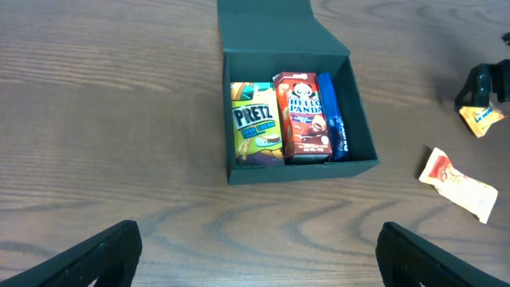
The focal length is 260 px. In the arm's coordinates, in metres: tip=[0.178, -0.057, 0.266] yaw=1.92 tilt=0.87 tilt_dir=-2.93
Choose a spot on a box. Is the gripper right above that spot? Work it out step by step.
Box: pixel (276, 40)
Spot straight below the gripper: (222, 248)
Error right in the image ~ 0.066 m
Error up in the image ~ 0.313 m
Image right, in the arm's axes = (cos(yaw), sin(yaw)) = (cos(1.92), sin(1.92)) = (-0.342, 0.940)
Image up, in the arm's axes = (-sin(yaw), cos(yaw)) = (-0.940, -0.342)
Move = error right * image right + error up * image up = 0.066 * (-0.342, 0.940) + 0.313 * (-0.940, -0.342) = (-0.317, -0.045) m
New position = tip + move = (0.178, -0.057) + (-0.317, -0.045) = (-0.139, -0.102) m
Distance to move = sqrt((-0.317)**2 + (-0.045)**2) = 0.320 m
Lined up (within 0.02 m)? 0.320 >= 0.02, so no
